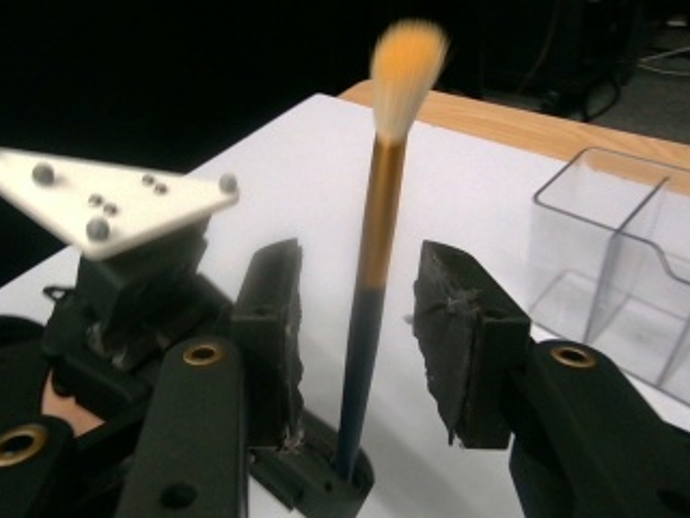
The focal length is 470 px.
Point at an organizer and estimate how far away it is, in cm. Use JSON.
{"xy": [650, 247], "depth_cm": 21.3}
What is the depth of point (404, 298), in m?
0.354
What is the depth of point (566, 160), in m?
0.455
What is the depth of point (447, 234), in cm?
39.3
